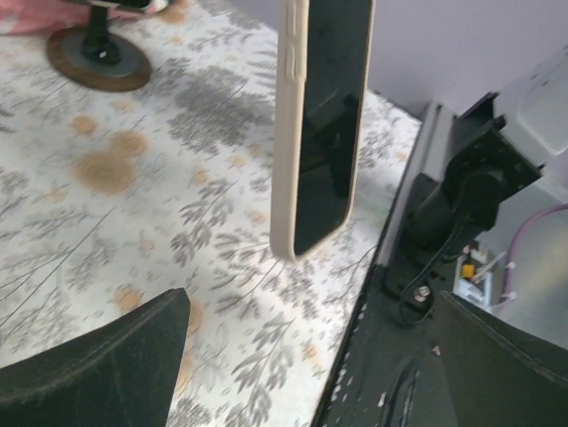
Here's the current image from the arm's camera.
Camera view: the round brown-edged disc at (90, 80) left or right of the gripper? Left
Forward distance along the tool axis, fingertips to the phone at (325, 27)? 9.2 cm
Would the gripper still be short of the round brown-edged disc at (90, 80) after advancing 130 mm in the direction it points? Yes
